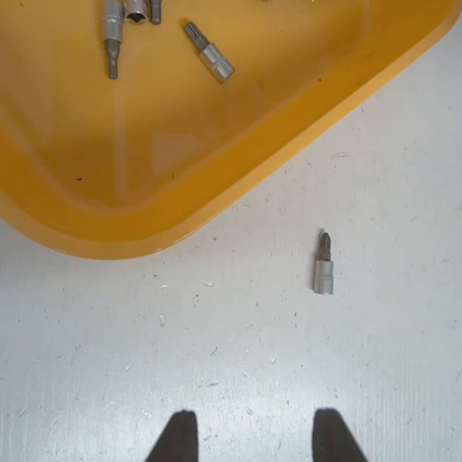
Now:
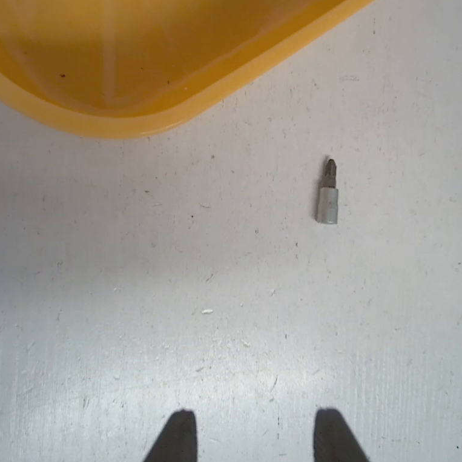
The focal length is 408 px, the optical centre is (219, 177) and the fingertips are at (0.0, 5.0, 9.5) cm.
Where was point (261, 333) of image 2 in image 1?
[264, 400]
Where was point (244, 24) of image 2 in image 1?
[241, 119]
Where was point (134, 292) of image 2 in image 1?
[145, 369]
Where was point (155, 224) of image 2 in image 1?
[163, 305]
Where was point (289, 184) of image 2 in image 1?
[287, 258]
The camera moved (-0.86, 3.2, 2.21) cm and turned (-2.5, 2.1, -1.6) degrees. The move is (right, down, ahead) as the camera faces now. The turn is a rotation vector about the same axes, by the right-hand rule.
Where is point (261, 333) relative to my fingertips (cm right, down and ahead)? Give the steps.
Match in image 1: (264, 400)
Lens distortion: small, but non-square pixels can throw off triangulation
Depth by eye ~ 21.4 cm
Right of the camera ~ 2.2 cm
Down from the camera ~ 7.7 cm
From the fingertips = (right, down, depth) - fingertips = (2.2, 7.7, 21.4) - (0.0, 5.0, 9.5) = (2.2, 2.7, 11.9) cm
Between the fingers? no
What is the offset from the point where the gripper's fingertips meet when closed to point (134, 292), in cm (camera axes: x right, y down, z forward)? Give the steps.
Match in image 1: (145, 369)
Lens distortion: small, but non-square pixels can throw off triangulation
Depth by eye ~ 19.1 cm
Right of the camera ~ -4.0 cm
Down from the camera ~ 5.0 cm
From the fingertips = (right, down, depth) - fingertips = (-4.0, 5.0, 19.1) - (0.0, 5.0, 9.5) = (-4.0, 0.0, 9.6) cm
Between the fingers? no
